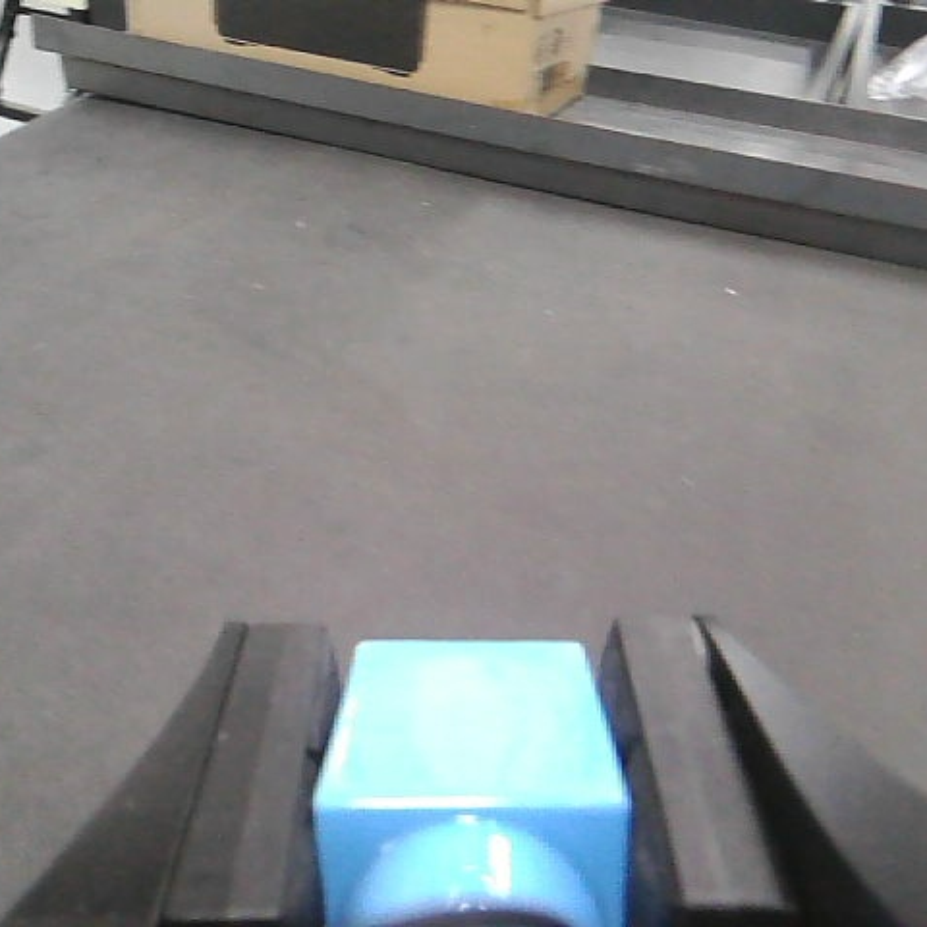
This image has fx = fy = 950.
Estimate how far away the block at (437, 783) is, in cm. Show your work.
True size ≈ 2.9 cm
Opposite edges: (317, 783), (626, 783)
Size in pixels = 626 − 317 = 309 px
Distance from the camera = focal length × true size / size in pixels = 950 × 2.9 / 309 = 8.9 cm
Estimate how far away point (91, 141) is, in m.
1.043
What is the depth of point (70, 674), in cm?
50.9
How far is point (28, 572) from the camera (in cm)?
56.4
